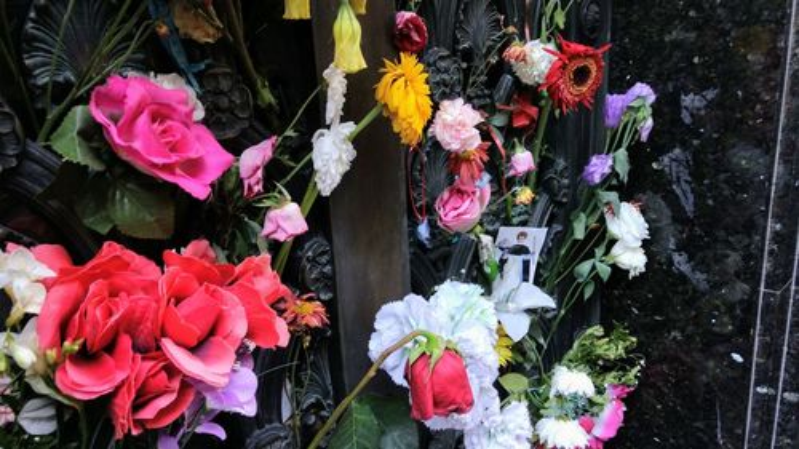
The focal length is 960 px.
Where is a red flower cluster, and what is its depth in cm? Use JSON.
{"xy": [155, 328], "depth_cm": 72.6}
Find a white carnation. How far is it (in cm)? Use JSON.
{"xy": [333, 155], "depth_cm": 90.7}
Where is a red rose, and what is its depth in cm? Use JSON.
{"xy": [99, 318], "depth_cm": 70.5}
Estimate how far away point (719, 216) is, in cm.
123.7
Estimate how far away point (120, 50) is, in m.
0.839
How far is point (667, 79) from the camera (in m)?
1.269
